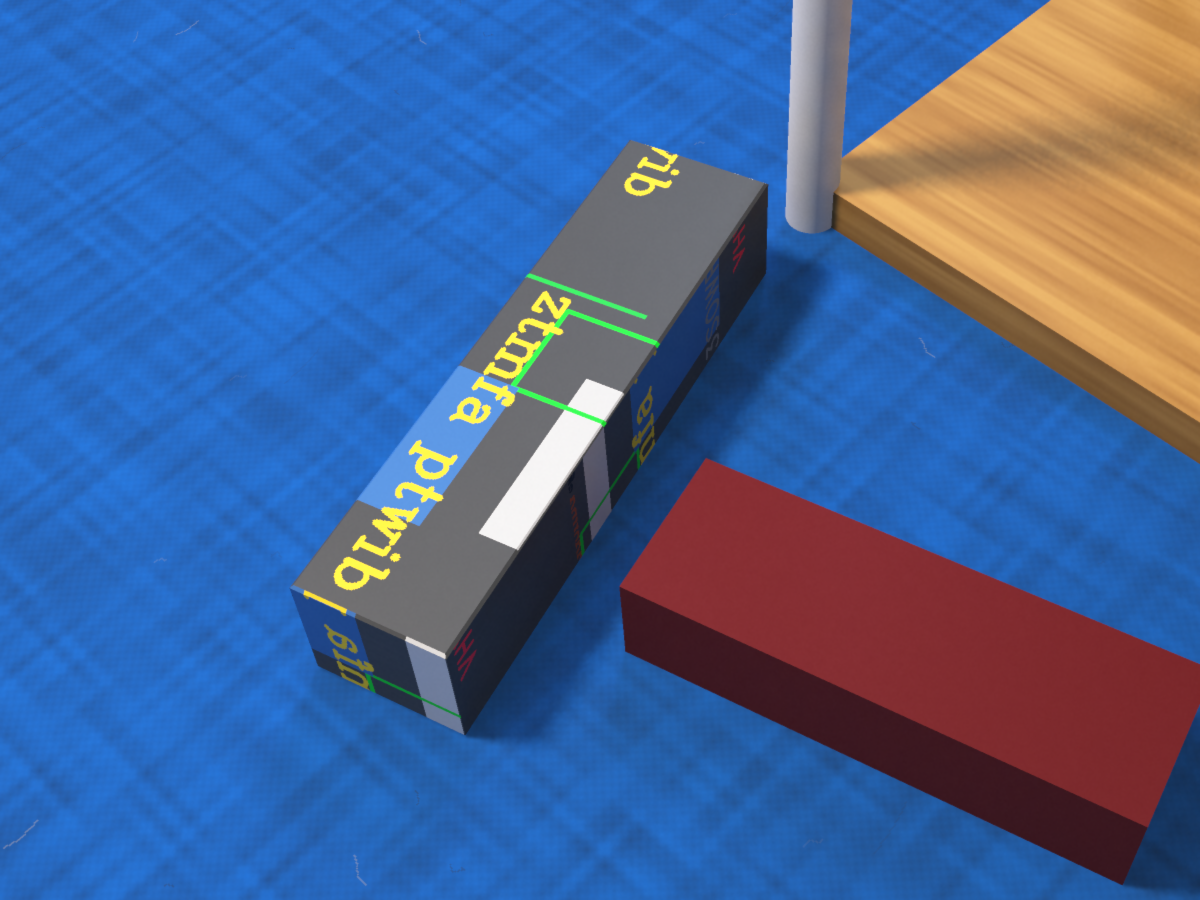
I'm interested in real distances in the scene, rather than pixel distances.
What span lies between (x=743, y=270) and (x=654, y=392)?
56 mm

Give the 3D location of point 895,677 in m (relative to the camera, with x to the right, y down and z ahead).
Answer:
(0.069, 0.053, 0.400)

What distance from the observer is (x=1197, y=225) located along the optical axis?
50.4cm

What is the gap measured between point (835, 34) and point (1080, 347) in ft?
0.361

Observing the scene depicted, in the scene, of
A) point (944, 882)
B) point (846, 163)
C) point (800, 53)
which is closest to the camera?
point (944, 882)

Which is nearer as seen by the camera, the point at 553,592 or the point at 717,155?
the point at 553,592

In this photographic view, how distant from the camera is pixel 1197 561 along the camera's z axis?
450mm

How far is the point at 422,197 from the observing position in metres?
0.553

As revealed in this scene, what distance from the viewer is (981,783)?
0.397 metres

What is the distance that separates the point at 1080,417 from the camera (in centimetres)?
48.2

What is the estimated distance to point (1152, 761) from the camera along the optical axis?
38.3cm

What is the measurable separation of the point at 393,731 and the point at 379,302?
0.488ft

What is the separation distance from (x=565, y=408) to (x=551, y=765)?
0.299 ft

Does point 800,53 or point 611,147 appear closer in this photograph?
point 800,53

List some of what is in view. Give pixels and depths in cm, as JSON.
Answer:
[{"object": "block", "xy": [914, 665], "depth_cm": 40.1}]

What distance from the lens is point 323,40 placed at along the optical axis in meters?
0.605

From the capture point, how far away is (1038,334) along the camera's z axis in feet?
1.603

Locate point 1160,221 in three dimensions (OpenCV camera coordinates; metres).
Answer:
(0.165, -0.067, 0.506)
